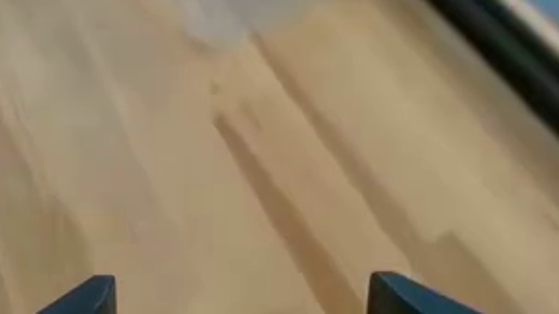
the spot at pixel column 28, row 0 camera range: 38.9 cm
lens-to-spot at pixel column 526, row 13 distance: 33.5 cm
the spot at pixel column 530, row 177 depth estimate: 30.0 cm
the spot at pixel column 452, row 121 / the spot at pixel column 530, row 177 distance: 4.5 cm
camera range to the spot at pixel column 364, row 288: 27.6 cm
depth to the spot at pixel column 452, row 121: 31.9 cm
